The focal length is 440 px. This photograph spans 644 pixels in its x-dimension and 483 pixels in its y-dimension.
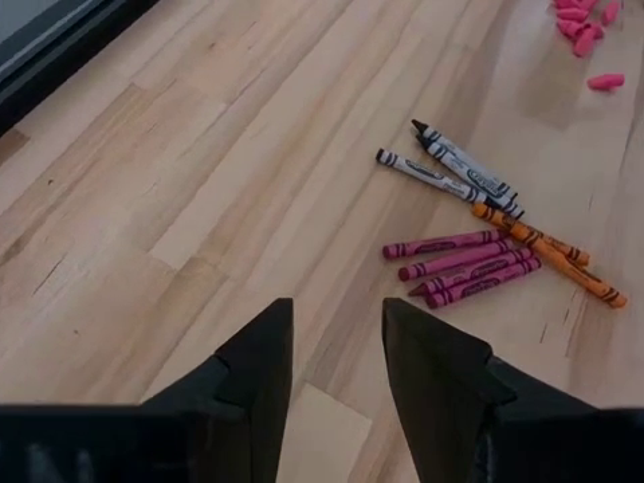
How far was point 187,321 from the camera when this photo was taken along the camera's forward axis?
24.3cm

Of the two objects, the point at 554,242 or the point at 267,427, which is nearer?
the point at 267,427

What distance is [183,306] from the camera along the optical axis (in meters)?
0.247

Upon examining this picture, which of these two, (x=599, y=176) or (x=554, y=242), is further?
(x=599, y=176)

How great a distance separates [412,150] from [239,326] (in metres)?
0.177

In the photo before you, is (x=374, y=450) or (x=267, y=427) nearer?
(x=267, y=427)

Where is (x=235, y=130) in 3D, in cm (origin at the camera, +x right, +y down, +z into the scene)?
(-6.1, -7.8, 30.6)

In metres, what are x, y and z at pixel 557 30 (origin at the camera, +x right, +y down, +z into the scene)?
(0.217, -0.195, 0.407)

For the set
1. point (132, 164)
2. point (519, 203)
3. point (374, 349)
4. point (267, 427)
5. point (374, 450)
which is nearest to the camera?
point (267, 427)

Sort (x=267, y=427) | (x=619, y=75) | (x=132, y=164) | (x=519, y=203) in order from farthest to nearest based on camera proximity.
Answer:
1. (x=619, y=75)
2. (x=519, y=203)
3. (x=132, y=164)
4. (x=267, y=427)

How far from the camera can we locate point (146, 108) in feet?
1.000

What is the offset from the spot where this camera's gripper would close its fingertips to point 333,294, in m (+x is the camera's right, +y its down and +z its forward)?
(0.001, 0.012, 0.153)

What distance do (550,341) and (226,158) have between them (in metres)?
0.238

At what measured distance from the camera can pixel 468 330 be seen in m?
0.264

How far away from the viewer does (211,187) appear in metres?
0.284

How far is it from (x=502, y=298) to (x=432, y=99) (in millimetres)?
165

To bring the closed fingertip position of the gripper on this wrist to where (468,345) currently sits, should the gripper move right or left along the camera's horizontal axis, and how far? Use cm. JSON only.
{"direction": "right", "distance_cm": 2.0}

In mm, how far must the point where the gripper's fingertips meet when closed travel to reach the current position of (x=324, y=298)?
152

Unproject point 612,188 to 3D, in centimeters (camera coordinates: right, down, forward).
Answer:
(21.7, -4.0, 33.1)

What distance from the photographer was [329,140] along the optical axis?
314 mm

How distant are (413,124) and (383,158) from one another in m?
0.044

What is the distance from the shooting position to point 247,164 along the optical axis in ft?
0.970

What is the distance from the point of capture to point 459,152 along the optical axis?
1.048 ft

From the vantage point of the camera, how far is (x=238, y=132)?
30.6cm

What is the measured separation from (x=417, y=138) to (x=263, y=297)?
164 mm

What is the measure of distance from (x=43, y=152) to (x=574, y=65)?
0.431m

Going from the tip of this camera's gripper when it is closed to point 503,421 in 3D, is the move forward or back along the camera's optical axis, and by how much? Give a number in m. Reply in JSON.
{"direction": "back", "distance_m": 0.052}
